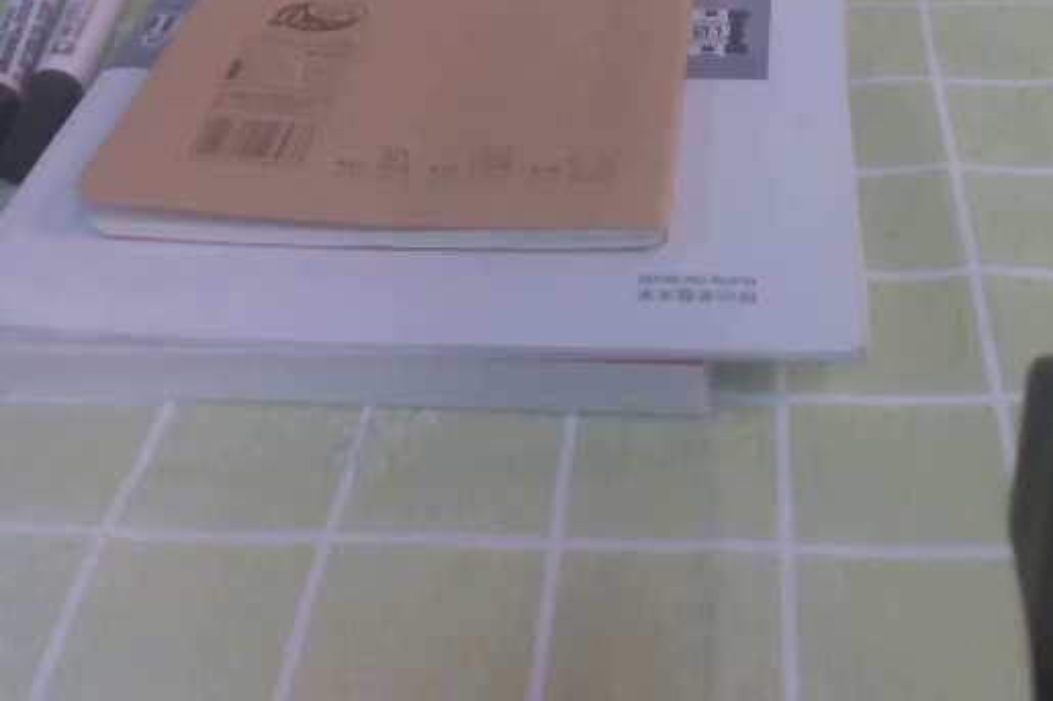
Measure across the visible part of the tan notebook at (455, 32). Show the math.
True size: about 14.1 cm
Endpoints: (183, 28), (686, 37)
Size in the image = sqrt((686 - 183)^2 + (37 - 28)^2) = 503 px
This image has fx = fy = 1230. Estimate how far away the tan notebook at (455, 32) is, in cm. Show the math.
Depth = focal length * true size / size in the image = 1230 * 14.1 / 503 = 34.5 cm
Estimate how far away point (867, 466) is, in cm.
26.4
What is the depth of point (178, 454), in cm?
27.9
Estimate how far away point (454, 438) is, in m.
0.277
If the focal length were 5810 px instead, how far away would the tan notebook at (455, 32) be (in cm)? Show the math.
Depth = focal length * true size / size in the image = 5810 * 14.1 / 503 = 162.9 cm
